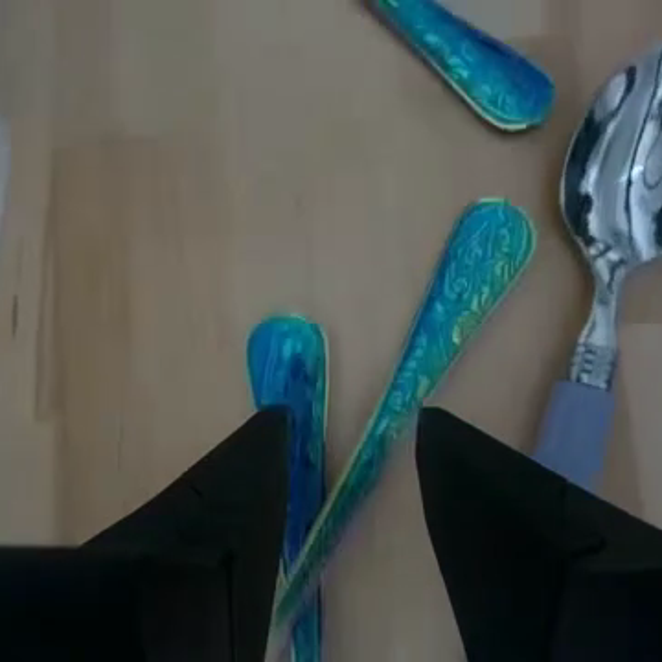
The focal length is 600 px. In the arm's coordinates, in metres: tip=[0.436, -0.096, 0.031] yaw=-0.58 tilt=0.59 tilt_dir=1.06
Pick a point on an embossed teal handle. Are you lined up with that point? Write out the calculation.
Embossed teal handle: pixel (491, 241)
Going straight down, the gripper lands at: (359, 449)
Error right in the image ~ 0.033 m
Error up in the image ~ 0.049 m
Image right, in the arm's axes = (cos(yaw), sin(yaw)) = (cos(-0.58), sin(-0.58)) = (0.836, -0.548)
Image up, in the arm's axes = (-sin(yaw), cos(yaw)) = (0.548, 0.836)
Move = error right * image right + error up * image up = 0.033 * (0.836, -0.548) + 0.049 * (0.548, 0.836) = (0.054, 0.023) m
Goal = tip + move = (0.436, -0.096) + (0.054, 0.023) = (0.490, -0.073) m
Distance to move = sqrt(0.054**2 + 0.023**2) = 0.059 m
Lined up (within 0.02 m)? 0.059 >= 0.02, so no
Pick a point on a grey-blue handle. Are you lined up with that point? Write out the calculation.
Grey-blue handle: pixel (576, 420)
Going straight down, the gripper lands at: (359, 449)
Error right in the image ~ 0.049 m
Error up in the image ~ 0.006 m
Image right, in the arm's axes = (cos(yaw), sin(yaw)) = (cos(-0.58), sin(-0.58)) = (0.836, -0.548)
Image up, in the arm's axes = (-sin(yaw), cos(yaw)) = (0.548, 0.836)
Move = error right * image right + error up * image up = 0.049 * (0.836, -0.548) + 0.006 * (0.548, 0.836) = (0.044, -0.022) m
Goal = tip + move = (0.436, -0.096) + (0.044, -0.022) = (0.480, -0.118) m
Distance to move = sqrt(0.044**2 + (-0.022)**2) = 0.049 m
Lined up (within 0.02 m)? 0.049 >= 0.02, so no
